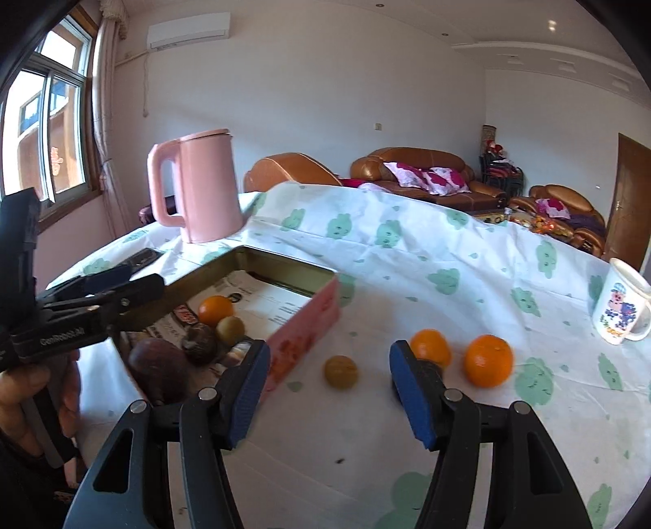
In a left-to-right mirrored copy of this picture, which half holds the pink kettle: left or right? -> Right
After mirroring the image left-to-right, is the pink kettle on the right or left side? -> Right
If y grows downward from the top of the photo, does the small yellow-brown fruit at column 340, row 371 have a bigger y than the pink kettle? -> Yes
